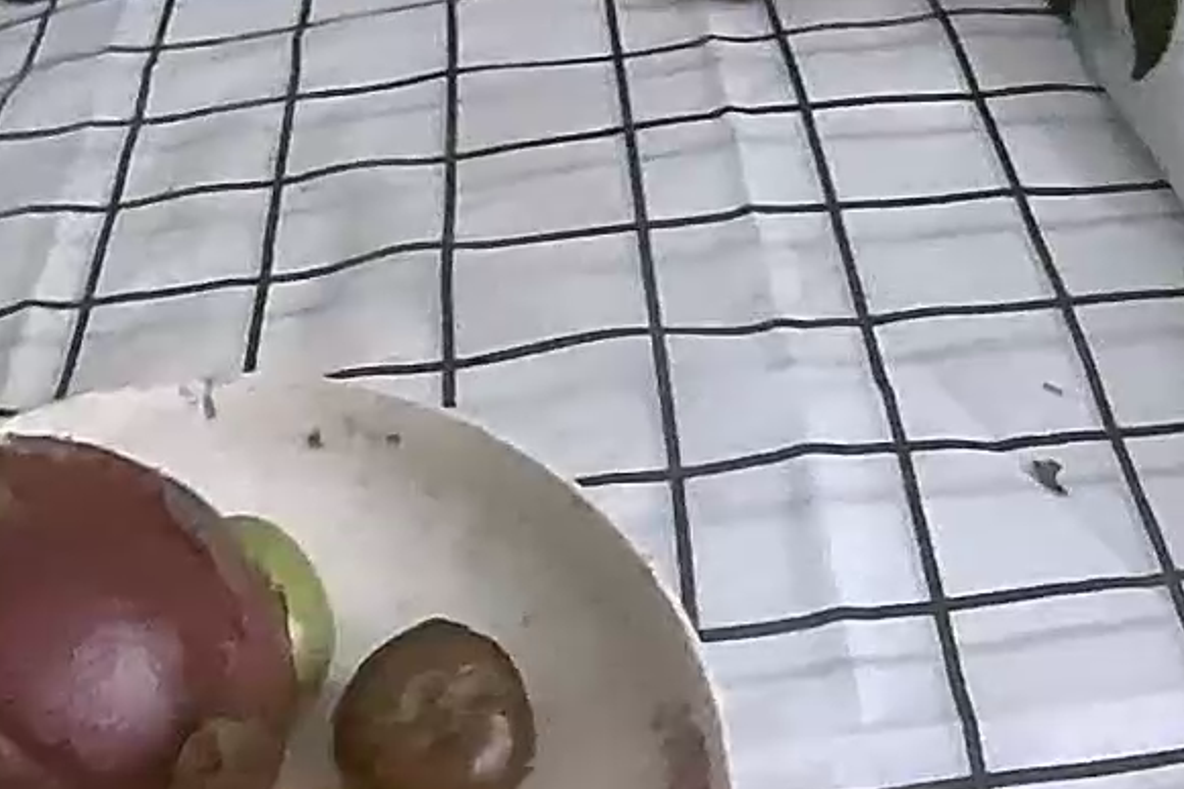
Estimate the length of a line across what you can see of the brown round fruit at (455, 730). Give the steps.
Physical size ≈ 3.3 cm
Endpoints: (353, 680), (530, 768)
Apparent size = √((530 - 353)² + (768 - 680)²) = 198 px
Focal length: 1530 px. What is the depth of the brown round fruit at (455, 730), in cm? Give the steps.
Distance from the camera = focal length · physical size / apparent size = 1530 · 3.3 / 198 = 25.5 cm
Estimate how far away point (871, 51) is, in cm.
38.7
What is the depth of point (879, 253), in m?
0.335
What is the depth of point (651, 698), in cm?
24.0
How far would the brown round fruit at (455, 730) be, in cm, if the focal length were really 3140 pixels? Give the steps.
Distance from the camera = focal length · physical size / apparent size = 3140 · 3.3 / 198 = 52.3 cm
